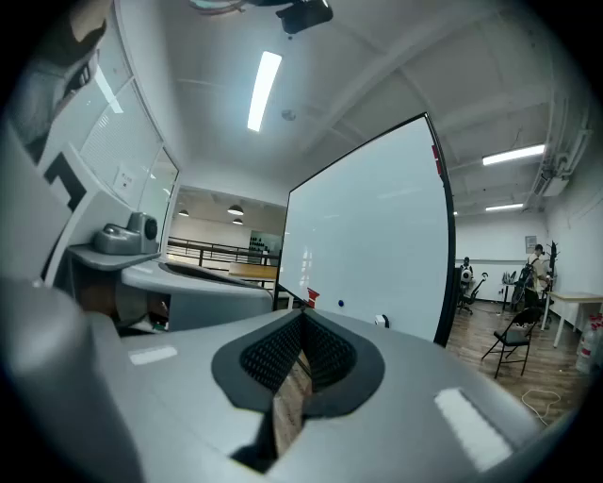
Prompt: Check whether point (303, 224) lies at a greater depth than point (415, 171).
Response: Yep

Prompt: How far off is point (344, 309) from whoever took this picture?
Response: 62.8 cm

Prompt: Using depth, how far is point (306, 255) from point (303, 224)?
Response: 23.7 cm

